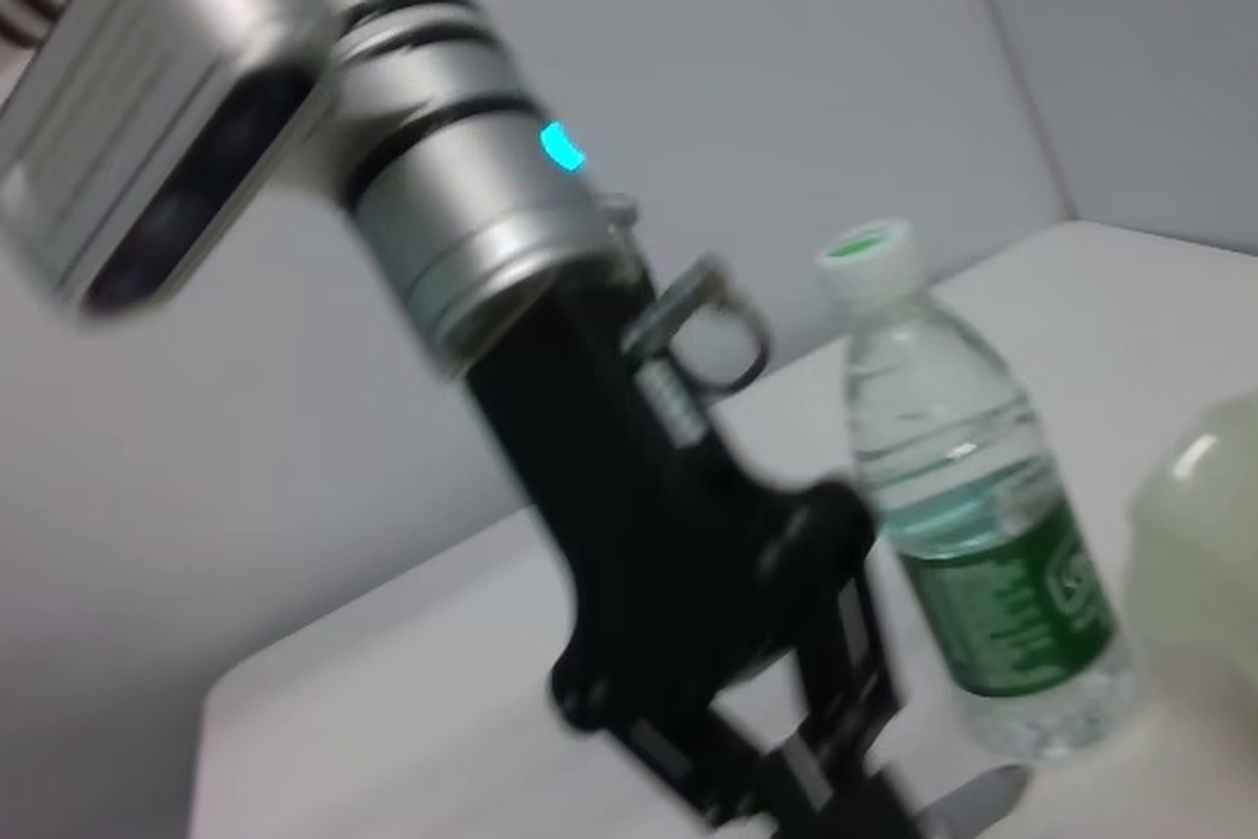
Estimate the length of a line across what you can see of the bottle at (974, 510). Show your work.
True span ≈ 18.2 cm
Opposite edges: (847, 233), (1083, 746)
Span in pixels = √((1083 − 847)² + (746 − 233)²) = 565 px
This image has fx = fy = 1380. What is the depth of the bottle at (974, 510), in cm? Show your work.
Depth = focal length × true span / span in pixels = 1380 × 18.2 / 565 = 44.5 cm
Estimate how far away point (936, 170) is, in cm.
89.1
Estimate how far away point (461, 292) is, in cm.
30.5
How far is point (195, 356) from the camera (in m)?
0.785
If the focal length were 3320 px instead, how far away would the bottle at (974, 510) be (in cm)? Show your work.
Depth = focal length × true span / span in pixels = 3320 × 18.2 / 565 = 106.9 cm
